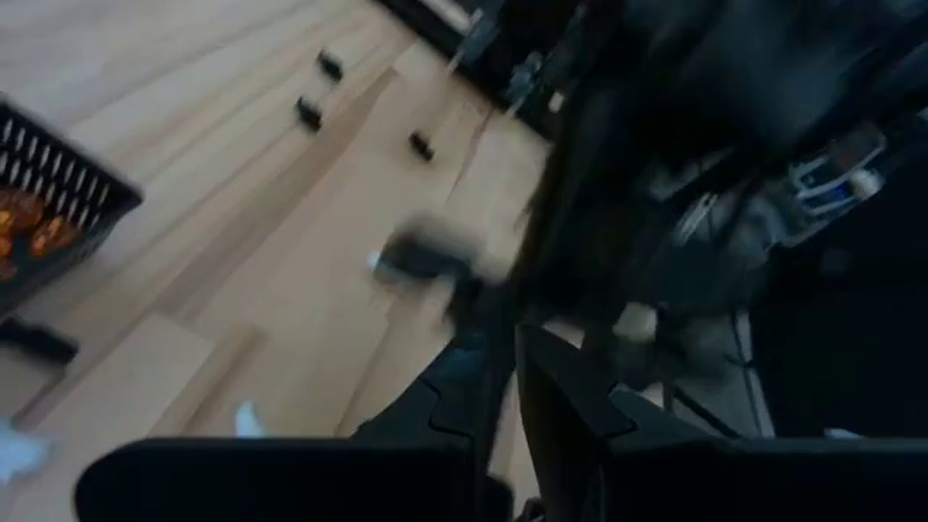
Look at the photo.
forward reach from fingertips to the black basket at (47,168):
16 centimeters
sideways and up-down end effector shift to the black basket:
left by 24 centimeters, then up by 2 centimeters
